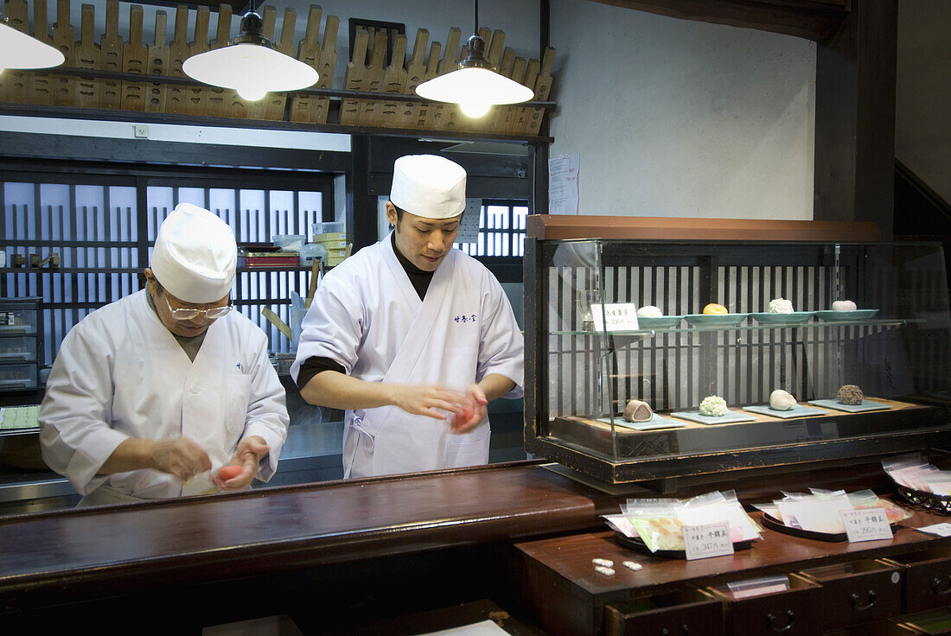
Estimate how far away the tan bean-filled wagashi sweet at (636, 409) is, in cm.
184.7
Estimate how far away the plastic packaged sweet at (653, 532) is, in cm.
160.9
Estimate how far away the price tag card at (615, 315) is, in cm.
181.2
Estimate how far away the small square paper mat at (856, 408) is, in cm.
211.7
